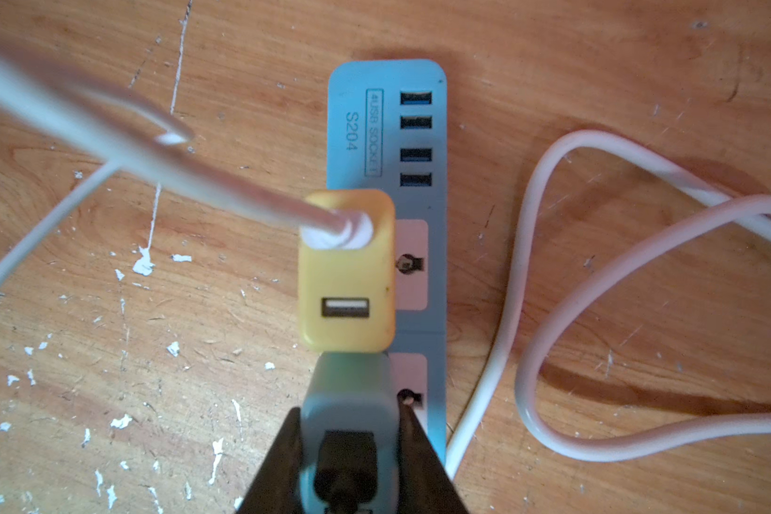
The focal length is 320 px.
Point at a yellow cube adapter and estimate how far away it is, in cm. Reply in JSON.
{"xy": [347, 287], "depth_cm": 9.1}
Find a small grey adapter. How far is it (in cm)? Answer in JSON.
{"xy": [350, 398], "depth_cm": 8.0}
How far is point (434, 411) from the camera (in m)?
0.125
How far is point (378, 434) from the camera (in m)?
0.079
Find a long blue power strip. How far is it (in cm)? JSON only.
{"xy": [350, 115], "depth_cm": 13.1}
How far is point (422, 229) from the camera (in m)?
0.127
